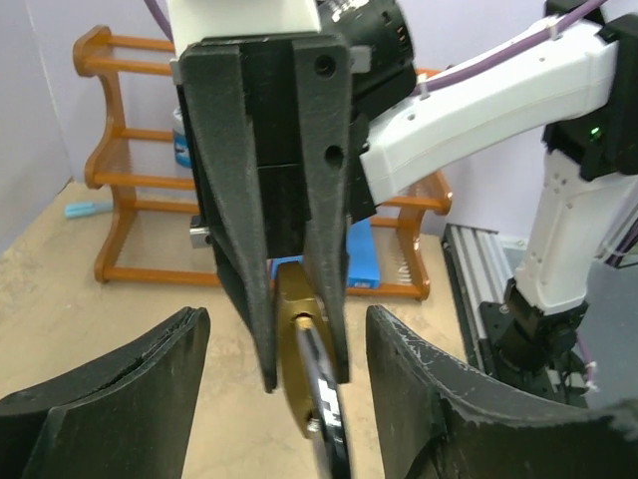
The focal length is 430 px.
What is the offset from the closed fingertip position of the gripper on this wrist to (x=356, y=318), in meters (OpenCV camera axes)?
(0.066, 0.090, 0.482)

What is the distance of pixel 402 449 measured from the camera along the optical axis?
0.311 feet

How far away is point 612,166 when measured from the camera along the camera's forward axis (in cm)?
34.0

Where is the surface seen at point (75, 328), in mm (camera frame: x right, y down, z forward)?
(-321, 117, 551)

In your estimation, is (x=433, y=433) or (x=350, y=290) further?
(x=350, y=290)

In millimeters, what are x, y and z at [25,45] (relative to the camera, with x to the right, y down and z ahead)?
(-451, -298, 642)

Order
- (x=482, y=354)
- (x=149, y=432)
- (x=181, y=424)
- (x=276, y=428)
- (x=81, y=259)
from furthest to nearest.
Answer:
(x=81, y=259), (x=482, y=354), (x=276, y=428), (x=181, y=424), (x=149, y=432)

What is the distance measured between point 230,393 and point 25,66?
0.588m

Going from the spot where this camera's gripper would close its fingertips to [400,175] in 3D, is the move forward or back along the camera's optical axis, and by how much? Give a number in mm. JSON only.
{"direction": "forward", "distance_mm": 151}

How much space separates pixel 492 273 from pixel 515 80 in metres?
0.511

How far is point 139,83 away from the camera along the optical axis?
2.147 ft

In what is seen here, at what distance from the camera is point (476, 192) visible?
793 millimetres

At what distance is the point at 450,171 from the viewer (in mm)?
776

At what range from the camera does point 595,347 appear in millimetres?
643

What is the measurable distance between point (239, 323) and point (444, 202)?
1.092 ft

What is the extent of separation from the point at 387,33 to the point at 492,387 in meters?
0.213

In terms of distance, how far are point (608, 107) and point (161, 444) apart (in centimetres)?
35.7

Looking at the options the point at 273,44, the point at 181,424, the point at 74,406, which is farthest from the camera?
the point at 273,44

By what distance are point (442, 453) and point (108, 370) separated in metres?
0.066

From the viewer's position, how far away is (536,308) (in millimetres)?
490

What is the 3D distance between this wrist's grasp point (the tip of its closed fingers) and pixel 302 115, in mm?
73

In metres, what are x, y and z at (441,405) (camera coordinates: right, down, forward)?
(0.020, 0.027, 0.069)

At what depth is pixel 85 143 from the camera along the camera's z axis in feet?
2.530

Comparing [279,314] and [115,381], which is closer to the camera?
[115,381]

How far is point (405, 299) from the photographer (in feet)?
2.217

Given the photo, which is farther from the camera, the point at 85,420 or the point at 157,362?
the point at 157,362

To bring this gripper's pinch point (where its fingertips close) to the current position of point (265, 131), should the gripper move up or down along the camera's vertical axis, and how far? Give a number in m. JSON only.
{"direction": "up", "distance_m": 0.069}
